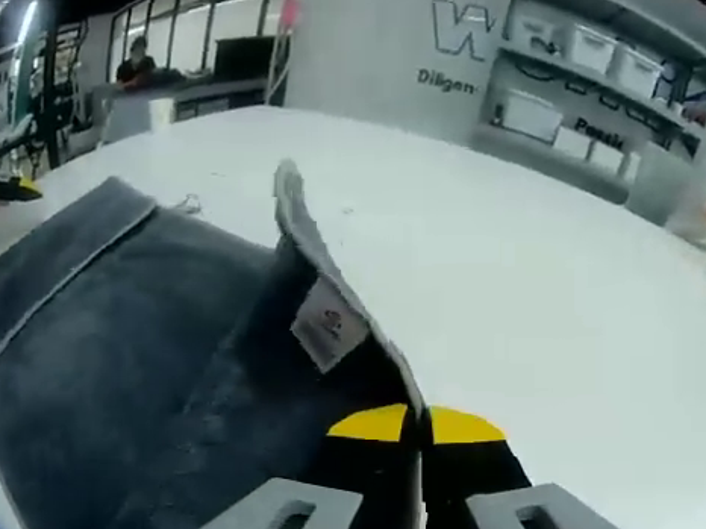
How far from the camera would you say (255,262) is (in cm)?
27.6

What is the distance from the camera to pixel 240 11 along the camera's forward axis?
9.493 ft

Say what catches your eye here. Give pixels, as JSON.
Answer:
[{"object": "white label", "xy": [324, 325]}]

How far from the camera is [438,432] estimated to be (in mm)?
84

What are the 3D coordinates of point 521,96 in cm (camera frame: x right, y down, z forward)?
(102.5, -107.6, 161.1)

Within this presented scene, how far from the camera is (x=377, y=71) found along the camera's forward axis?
88.64 inches

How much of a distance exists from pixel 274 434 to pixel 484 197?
478 mm

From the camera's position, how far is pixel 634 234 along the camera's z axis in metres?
0.500

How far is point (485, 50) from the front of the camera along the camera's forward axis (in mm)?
1864

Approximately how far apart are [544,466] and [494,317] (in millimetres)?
139

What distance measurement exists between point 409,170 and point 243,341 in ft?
1.477

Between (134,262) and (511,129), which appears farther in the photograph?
(511,129)

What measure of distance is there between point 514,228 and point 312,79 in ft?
8.334

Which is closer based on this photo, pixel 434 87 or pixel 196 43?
pixel 434 87

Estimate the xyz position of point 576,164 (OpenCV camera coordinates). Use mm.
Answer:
(1370, -635, 1570)

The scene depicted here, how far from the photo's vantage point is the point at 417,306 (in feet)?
0.849

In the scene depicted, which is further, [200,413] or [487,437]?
[200,413]

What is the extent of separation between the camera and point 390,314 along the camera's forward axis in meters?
0.250
